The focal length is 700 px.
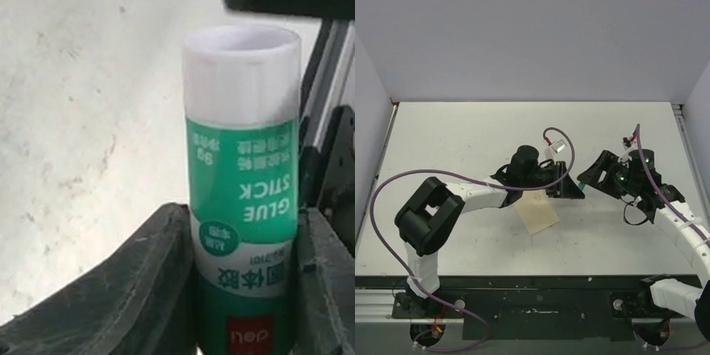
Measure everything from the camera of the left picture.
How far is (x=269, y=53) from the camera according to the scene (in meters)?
0.106

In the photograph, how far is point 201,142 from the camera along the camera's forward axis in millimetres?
113

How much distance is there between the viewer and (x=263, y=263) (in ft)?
0.395

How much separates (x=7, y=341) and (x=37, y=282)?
0.208 m

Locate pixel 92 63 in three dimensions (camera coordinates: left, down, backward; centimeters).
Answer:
(3.7, -5.1, -31.5)

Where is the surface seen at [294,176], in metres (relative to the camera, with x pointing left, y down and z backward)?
(-0.020, 0.000, -0.118)

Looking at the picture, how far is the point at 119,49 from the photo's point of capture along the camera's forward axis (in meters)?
0.329

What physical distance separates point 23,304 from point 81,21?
12.2cm

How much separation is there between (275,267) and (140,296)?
34 mm

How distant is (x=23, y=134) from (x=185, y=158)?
10.4cm

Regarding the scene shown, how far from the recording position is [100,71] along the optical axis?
318 millimetres

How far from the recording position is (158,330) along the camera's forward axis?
0.100 meters

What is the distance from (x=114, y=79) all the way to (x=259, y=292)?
21.7 cm

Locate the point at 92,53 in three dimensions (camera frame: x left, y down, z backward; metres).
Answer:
(0.037, -0.055, -0.315)

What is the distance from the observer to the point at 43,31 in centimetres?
29.3

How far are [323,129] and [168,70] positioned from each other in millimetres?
181

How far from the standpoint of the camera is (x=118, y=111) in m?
0.326

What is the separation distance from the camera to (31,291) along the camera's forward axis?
28.2 centimetres
